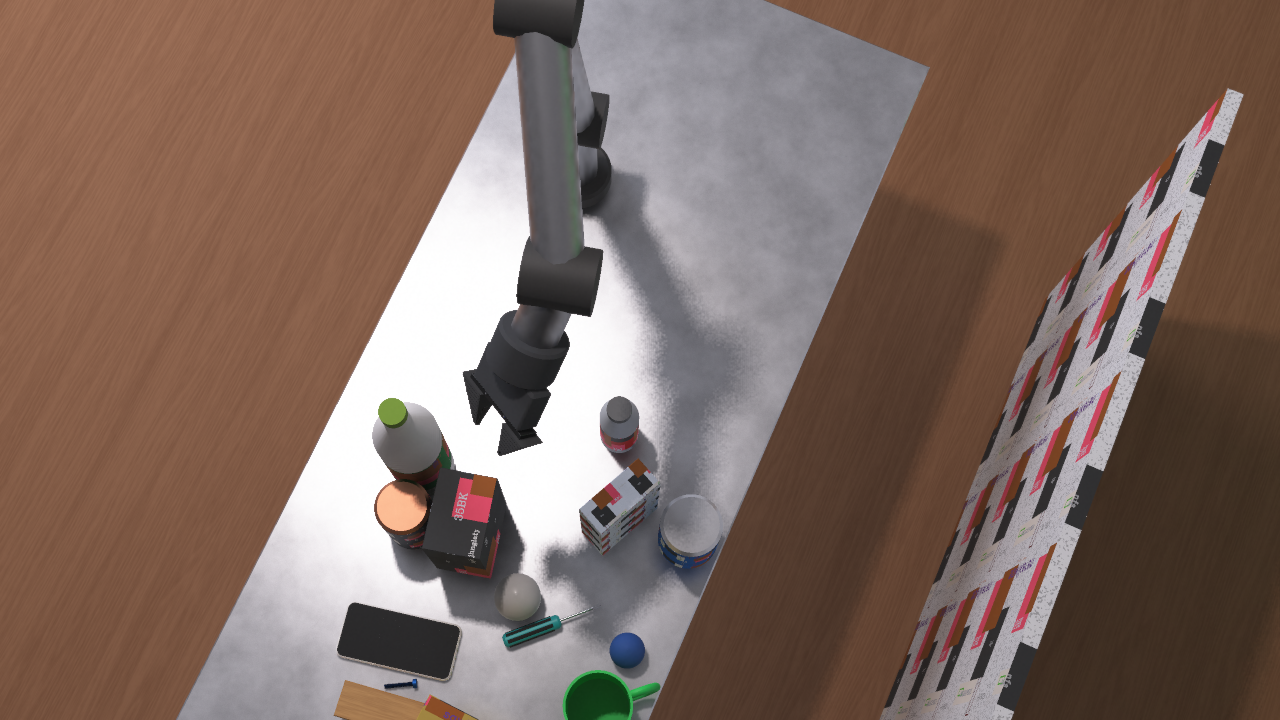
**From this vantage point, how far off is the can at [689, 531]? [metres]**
1.87

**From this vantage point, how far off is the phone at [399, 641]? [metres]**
1.94

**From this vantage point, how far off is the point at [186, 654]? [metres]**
2.56

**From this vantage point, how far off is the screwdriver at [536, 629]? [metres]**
1.93

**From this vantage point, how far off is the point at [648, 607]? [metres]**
1.96

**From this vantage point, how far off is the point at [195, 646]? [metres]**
2.56

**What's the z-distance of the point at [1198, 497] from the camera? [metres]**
2.65

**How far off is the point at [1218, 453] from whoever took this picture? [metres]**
2.67

